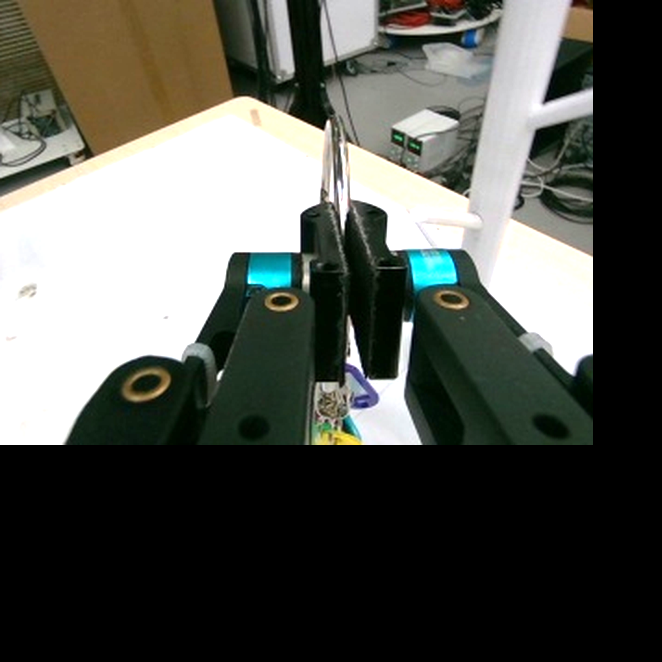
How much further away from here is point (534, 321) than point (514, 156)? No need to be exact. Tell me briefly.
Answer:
About 13 centimeters further away.
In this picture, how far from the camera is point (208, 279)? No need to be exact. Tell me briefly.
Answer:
37 centimeters from the camera.
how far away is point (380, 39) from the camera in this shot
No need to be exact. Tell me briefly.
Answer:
Close to 270 centimeters.
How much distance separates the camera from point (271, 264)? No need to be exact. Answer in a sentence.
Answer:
It's roughly 9 centimeters from the lens.
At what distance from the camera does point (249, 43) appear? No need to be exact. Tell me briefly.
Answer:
Depth: 219 centimeters.
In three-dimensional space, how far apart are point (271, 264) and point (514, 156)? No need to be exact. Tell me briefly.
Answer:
Estimated: 12 centimeters.
